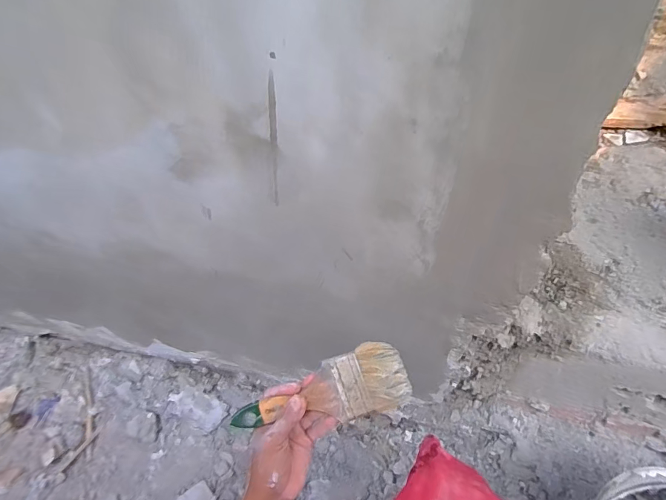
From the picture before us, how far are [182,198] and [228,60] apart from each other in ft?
0.70

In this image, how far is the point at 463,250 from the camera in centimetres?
49.1

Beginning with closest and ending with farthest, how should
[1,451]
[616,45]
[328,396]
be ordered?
1. [616,45]
2. [328,396]
3. [1,451]

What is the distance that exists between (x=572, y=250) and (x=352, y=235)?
20.47 inches

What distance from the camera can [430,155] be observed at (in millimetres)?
409

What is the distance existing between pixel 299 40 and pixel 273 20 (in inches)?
1.04

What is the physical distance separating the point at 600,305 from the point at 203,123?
671mm

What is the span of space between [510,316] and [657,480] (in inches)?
12.81

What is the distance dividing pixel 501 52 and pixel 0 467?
1.24 metres

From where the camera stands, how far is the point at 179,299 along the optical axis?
0.78 m

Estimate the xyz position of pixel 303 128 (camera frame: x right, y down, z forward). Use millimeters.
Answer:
(-30, -124, 421)

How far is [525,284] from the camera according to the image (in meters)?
0.50

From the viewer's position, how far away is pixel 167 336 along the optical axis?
899 millimetres

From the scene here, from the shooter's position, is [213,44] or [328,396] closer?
[213,44]

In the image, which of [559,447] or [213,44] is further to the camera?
[559,447]

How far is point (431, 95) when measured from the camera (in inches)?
14.46

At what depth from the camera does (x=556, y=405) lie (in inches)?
30.72

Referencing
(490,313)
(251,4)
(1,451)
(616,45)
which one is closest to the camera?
(616,45)

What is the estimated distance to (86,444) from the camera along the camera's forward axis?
0.93 meters

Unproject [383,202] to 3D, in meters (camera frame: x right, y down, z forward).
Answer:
(0.056, -0.053, 0.468)

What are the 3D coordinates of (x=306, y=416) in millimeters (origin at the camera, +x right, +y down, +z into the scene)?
(-32, 198, 496)

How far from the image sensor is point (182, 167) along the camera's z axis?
502 mm
